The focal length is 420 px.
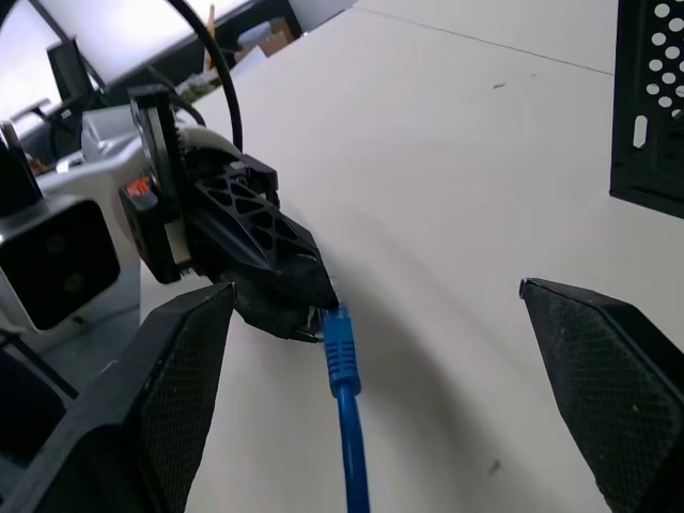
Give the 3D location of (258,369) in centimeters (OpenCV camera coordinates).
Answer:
(-4.4, 6.2, 23.4)

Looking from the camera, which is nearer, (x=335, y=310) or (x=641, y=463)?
(x=641, y=463)

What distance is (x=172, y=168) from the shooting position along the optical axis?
0.152 m

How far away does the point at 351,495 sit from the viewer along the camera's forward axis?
0.336 feet

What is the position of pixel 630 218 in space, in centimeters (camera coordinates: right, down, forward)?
(15.0, -2.0, 21.2)

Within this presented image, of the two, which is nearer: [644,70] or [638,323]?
[638,323]

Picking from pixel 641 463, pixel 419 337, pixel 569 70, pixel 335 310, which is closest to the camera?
pixel 641 463

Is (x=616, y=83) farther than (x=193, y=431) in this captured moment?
Yes

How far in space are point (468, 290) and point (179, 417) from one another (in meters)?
0.175

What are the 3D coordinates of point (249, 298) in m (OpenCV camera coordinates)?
(-0.029, 0.014, 0.143)

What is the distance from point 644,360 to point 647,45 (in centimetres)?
16.4

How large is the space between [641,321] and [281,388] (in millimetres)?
178

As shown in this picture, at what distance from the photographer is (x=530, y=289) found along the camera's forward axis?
0.327ft

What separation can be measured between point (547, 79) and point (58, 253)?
32.4cm

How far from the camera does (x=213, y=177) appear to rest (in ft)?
0.535

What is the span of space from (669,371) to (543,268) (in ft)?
0.517

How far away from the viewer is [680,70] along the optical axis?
163 millimetres

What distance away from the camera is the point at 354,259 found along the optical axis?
0.260 metres

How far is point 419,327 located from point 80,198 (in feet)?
0.518

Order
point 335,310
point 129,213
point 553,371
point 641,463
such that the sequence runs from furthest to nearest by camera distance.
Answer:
point 129,213 → point 335,310 → point 553,371 → point 641,463

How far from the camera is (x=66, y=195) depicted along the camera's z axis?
16.0 centimetres

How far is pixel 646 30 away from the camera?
164 millimetres

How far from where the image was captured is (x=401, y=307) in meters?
0.225
